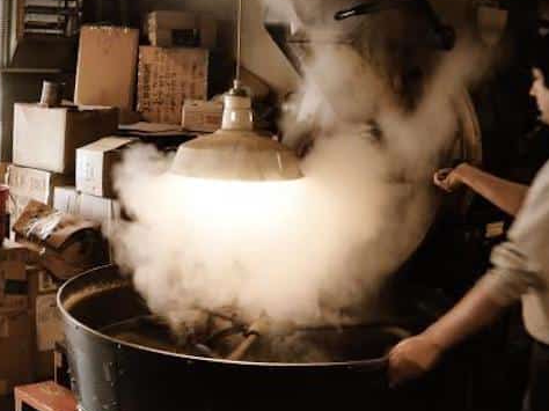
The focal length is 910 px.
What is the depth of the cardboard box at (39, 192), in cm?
511.7
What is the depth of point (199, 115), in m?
5.348
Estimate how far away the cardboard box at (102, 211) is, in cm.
450.6
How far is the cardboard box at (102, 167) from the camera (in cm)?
449.2
